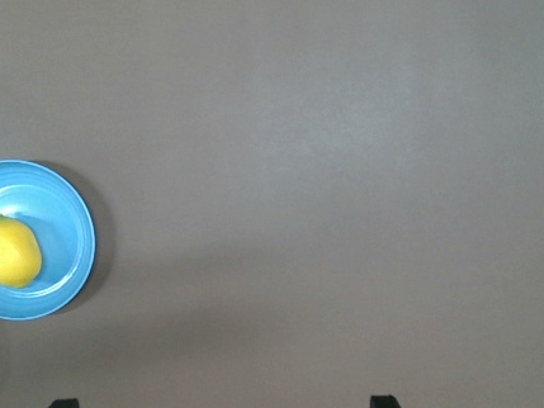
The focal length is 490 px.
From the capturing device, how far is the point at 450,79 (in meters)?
0.618

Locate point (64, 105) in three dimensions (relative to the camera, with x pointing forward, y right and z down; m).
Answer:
(0.608, -0.259, -0.122)

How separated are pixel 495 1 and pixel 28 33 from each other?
57.6cm

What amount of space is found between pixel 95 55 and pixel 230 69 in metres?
0.167

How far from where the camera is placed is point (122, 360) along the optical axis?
24.48 inches

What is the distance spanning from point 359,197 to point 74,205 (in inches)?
13.97

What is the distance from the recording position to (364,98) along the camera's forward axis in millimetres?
617

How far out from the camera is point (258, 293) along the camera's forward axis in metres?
0.622

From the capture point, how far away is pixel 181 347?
0.623m

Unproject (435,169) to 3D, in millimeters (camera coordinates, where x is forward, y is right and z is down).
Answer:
(622, 205, -43)

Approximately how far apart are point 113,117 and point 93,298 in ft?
0.759

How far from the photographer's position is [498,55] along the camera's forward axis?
61.8 centimetres

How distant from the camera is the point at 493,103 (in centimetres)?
62.0

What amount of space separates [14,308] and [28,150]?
20.0cm

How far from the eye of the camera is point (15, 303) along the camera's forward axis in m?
0.600

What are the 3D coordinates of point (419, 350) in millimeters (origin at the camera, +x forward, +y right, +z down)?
(631, 190, 190)

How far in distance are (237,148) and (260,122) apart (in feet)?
0.142

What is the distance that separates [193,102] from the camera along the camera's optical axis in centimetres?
61.2
